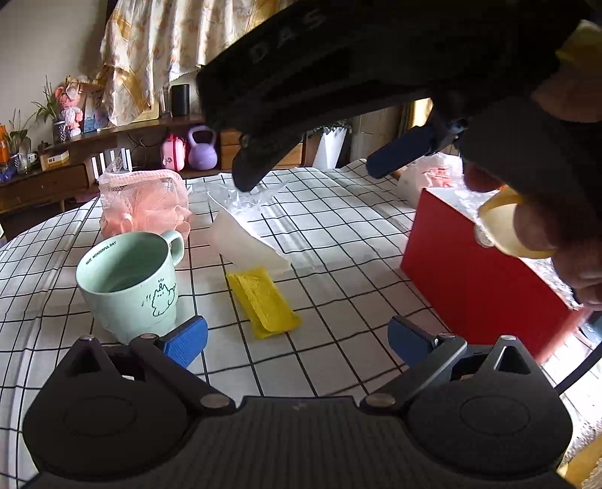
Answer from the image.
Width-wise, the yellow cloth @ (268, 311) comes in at 3.6 cm.
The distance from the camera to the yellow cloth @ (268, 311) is 23.7 cm.
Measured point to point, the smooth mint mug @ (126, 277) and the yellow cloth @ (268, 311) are 13.8 cm apart.
